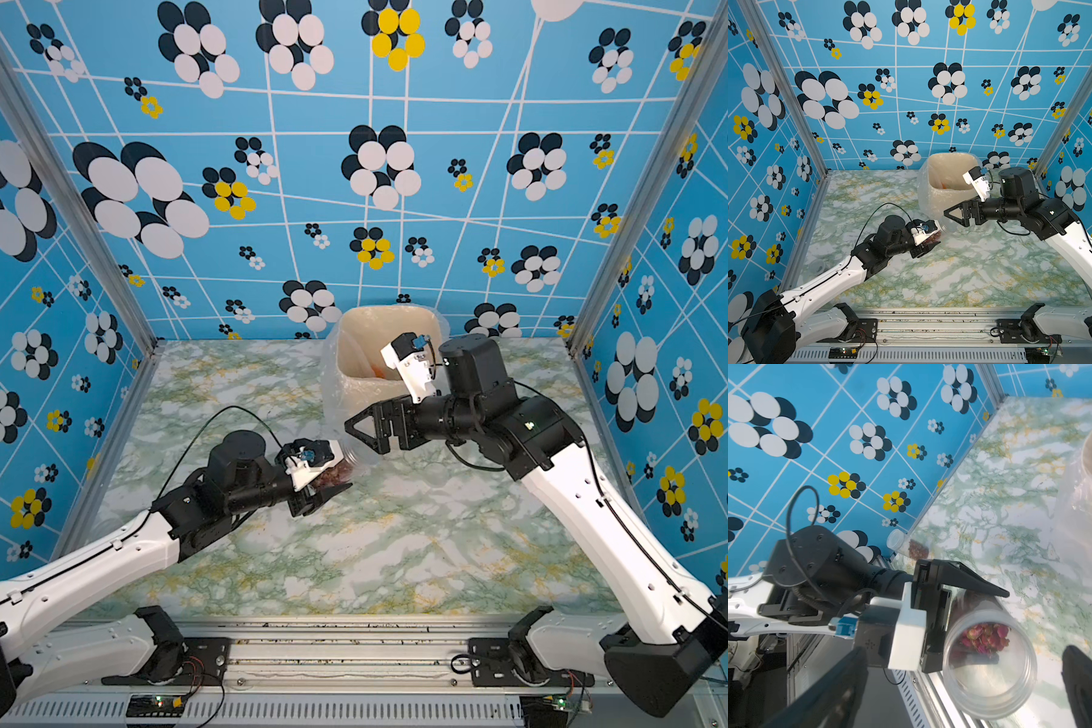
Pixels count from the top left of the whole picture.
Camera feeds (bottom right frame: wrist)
**Looking at this photo, what's the depth of the spare jar @ (906, 544) in cm?**
around 64.2 centimetres

**Which is closest to the camera between pixel (845, 532) and pixel (997, 457)?**
pixel (997, 457)

**I'm trying to tell which is farther from the camera, pixel (798, 620) or pixel (835, 714).**
pixel (798, 620)

**What depth would a depth sensor at the camera report for pixel (892, 441) in cm?**
around 65.6 centimetres

**I want to know how far pixel (845, 532) is from the spare jar @ (906, 544). (Unit: cm)**
around 22.4 centimetres

**camera to pixel (1066, 541) distance pls
(Unit: cm)**
around 18.9 centimetres

**Tell me the distance between the camera and pixel (967, 585). (Unit: cm)**
around 20.2 centimetres

**I need the actual distance from pixel (835, 714) to pixel (1066, 541), not the on-screen one. (Unit: cm)**
around 23.0 centimetres

